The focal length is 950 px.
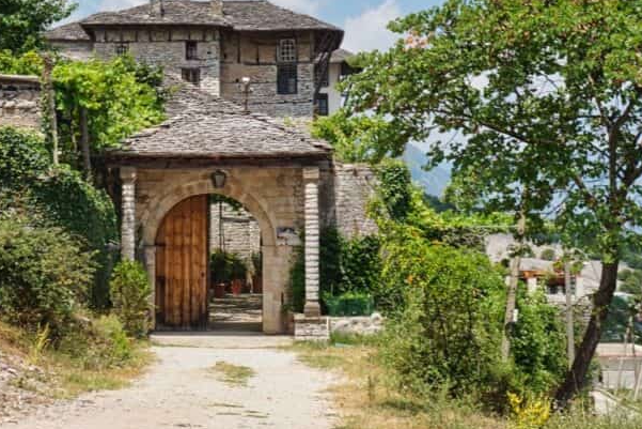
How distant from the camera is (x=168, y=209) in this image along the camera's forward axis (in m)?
20.2

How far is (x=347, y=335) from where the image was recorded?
741 inches

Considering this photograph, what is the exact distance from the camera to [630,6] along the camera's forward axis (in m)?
8.93

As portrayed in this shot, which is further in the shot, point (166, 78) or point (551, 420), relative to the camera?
point (166, 78)

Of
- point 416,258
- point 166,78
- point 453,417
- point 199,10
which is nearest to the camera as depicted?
point 453,417

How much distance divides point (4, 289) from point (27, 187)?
2.94 meters

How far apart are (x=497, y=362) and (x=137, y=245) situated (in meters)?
10.4

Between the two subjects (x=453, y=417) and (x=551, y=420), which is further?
(x=453, y=417)

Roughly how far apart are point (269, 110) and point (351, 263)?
17.4m

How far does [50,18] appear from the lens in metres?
28.4

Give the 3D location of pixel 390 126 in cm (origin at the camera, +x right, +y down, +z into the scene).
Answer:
(74, -94, 1026)

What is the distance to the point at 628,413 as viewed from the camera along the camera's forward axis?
6965 mm

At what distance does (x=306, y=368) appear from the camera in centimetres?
1510

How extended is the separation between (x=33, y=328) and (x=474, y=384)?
5.73 metres

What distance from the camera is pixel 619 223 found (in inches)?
347

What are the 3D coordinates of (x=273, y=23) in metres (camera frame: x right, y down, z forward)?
(-1.79, -7.33, 36.26)

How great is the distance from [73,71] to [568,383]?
413 inches

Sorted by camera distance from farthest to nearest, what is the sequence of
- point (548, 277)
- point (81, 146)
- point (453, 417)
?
point (81, 146) → point (548, 277) → point (453, 417)

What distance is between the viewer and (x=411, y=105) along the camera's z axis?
1001cm

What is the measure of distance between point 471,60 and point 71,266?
23.0ft

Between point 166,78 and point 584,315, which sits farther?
point 166,78

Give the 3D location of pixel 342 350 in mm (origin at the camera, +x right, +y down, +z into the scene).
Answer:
(377, 2459, 17543)

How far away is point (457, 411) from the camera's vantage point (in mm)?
10100
